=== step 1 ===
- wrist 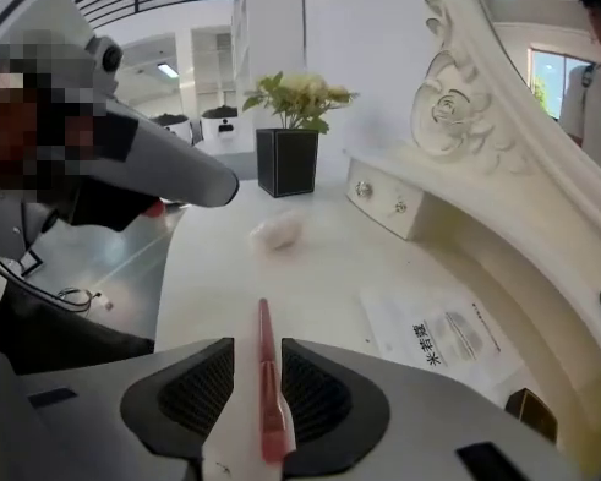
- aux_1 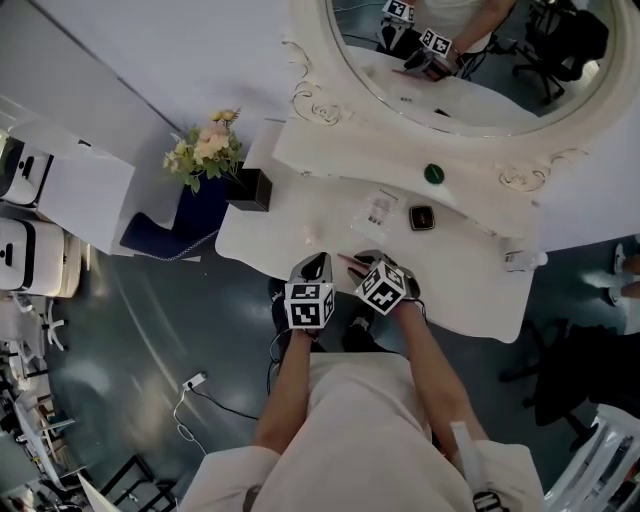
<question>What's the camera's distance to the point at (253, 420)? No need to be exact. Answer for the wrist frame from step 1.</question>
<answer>Close to 8 cm.</answer>
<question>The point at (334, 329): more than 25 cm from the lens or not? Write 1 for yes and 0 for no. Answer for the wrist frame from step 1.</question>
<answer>0</answer>
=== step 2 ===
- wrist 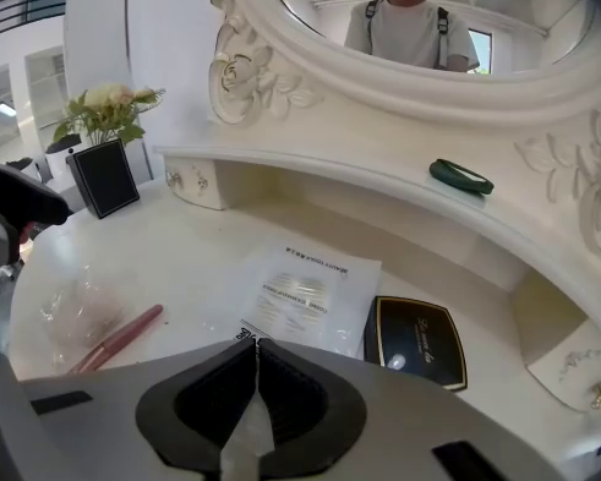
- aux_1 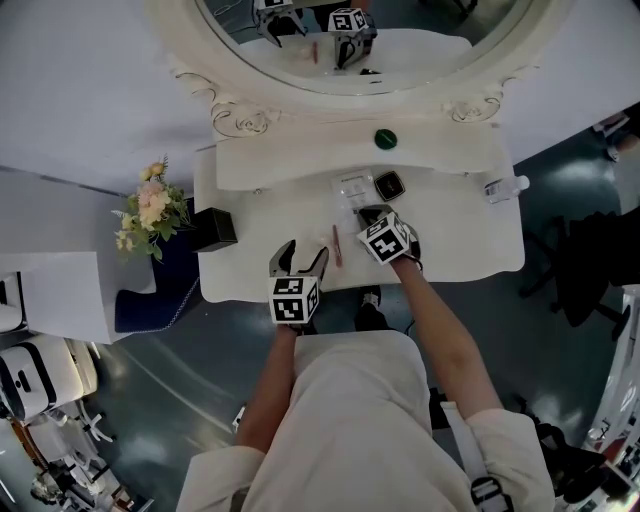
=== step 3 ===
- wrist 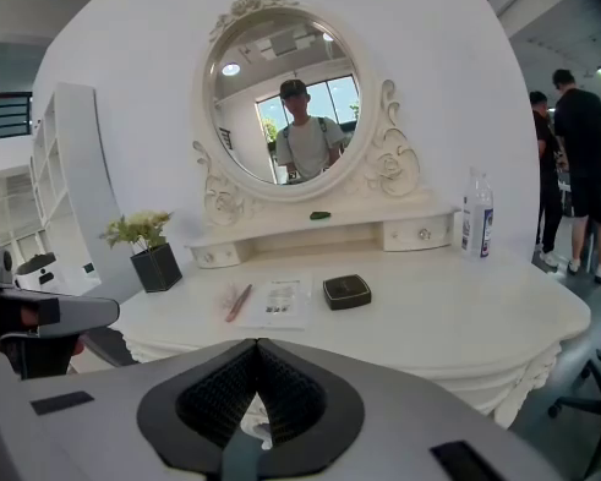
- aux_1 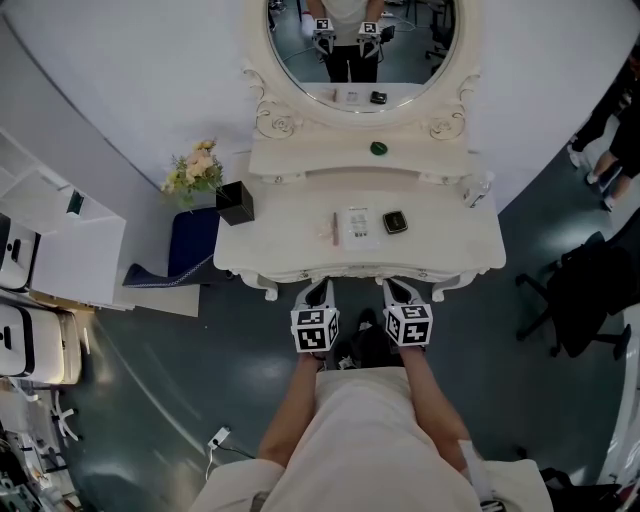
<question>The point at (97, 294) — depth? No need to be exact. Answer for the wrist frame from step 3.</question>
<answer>It's 54 cm away.</answer>
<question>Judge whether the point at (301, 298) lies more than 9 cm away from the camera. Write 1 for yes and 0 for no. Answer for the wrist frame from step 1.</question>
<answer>1</answer>
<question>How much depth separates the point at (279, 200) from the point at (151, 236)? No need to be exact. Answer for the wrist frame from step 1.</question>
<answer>Something like 117 cm.</answer>
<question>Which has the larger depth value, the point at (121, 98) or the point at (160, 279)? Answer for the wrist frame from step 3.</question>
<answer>The point at (121, 98), it's more distant.</answer>
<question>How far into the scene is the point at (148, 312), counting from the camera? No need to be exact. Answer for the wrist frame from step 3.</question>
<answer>Roughly 32 cm.</answer>
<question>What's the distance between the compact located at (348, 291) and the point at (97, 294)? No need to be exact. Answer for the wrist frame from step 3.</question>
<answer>109 cm</answer>
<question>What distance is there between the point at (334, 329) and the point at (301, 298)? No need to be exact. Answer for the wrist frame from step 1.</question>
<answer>About 4 cm apart.</answer>
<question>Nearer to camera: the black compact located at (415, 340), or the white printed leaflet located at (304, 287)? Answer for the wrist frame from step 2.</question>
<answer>The closer one is the black compact.</answer>
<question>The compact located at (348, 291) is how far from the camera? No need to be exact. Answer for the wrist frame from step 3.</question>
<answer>About 28 cm.</answer>
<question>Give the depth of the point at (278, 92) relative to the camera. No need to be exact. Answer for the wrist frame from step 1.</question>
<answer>Roughly 33 cm from the viewpoint.</answer>
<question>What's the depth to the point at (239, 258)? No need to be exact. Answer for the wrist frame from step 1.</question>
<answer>Roughly 20 cm.</answer>
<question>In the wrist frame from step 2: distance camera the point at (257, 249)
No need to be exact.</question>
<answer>Depth: 18 cm.</answer>
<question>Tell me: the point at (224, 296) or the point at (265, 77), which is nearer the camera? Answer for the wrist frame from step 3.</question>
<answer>The closer one is the point at (224, 296).</answer>
